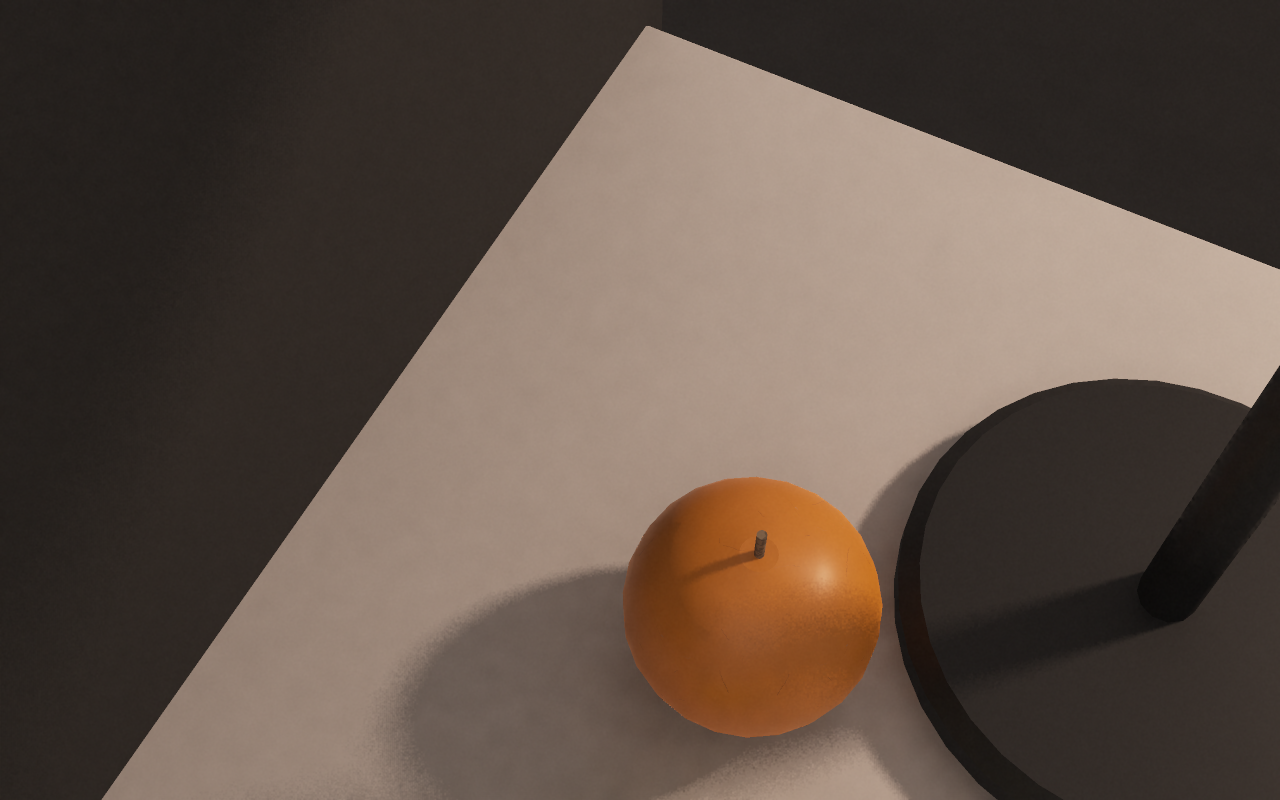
> Identify whichever of the surface at (x=764, y=503) and the surface at (x=865, y=518) lies farther from the camera.
the surface at (x=865, y=518)
> Please determine whether the surface at (x=1186, y=424) is closer to the camera than the surface at (x=726, y=650).
no
> What distance separates the surface at (x=1028, y=435) from the surface at (x=865, y=518)?
50 millimetres
> What is the depth value of the surface at (x=1028, y=435)?
445 millimetres
> How far away from the viewer does the surface at (x=620, y=642) sit?
433 millimetres
> Camera-to-surface at (x=885, y=629) range?
435 millimetres
> What's the distance between the surface at (x=620, y=642) and the surface at (x=726, y=650)?
63 millimetres
